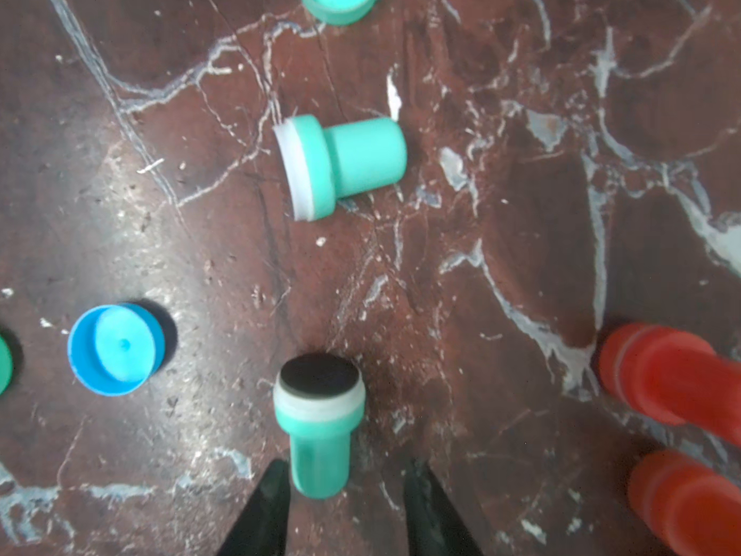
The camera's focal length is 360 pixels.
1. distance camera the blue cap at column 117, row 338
Approximately 116 mm.
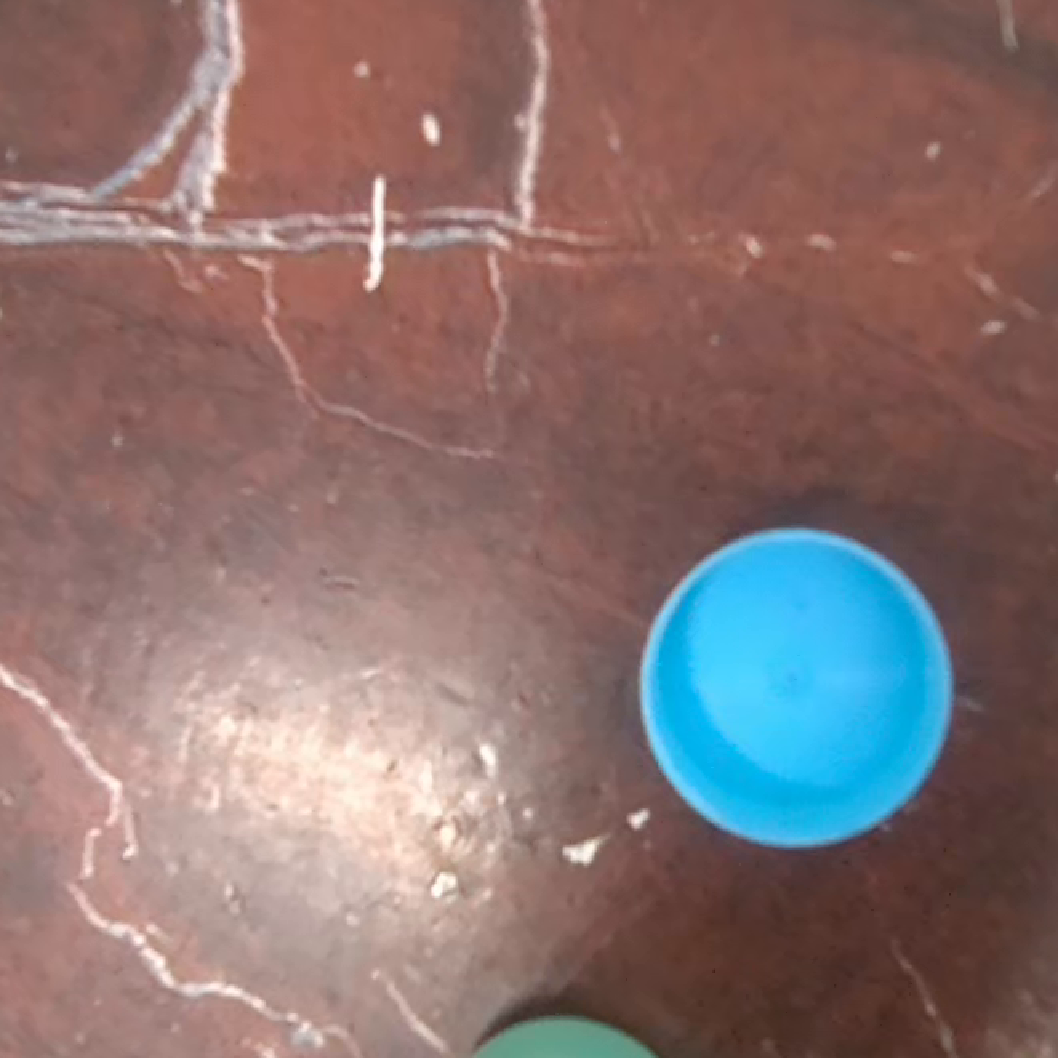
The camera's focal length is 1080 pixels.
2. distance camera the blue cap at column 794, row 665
Approximately 101 mm.
